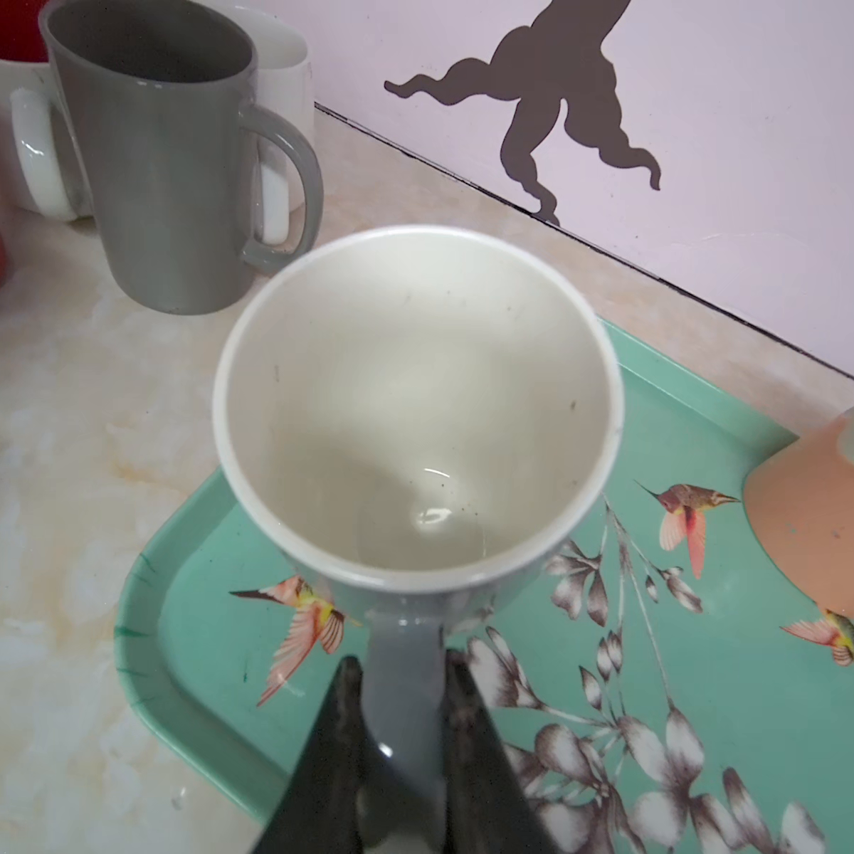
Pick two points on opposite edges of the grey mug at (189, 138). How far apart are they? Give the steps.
True size ~ 8.8 cm
Edges: (83, 170), (275, 114)
Apparent size = sqrt((275 - 83)**2 + (170 - 114)**2) = 200 px
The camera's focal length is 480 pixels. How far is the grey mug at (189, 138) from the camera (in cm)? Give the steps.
Distance from the camera = focal length * true size / apparent size = 480 * 8.8 / 200 = 21.1 cm
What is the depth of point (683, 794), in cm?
19.3
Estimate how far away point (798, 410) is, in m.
0.36
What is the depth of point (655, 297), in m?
0.40
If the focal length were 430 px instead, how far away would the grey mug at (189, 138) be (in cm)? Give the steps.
Distance from the camera = focal length * true size / apparent size = 430 * 8.8 / 200 = 18.9 cm
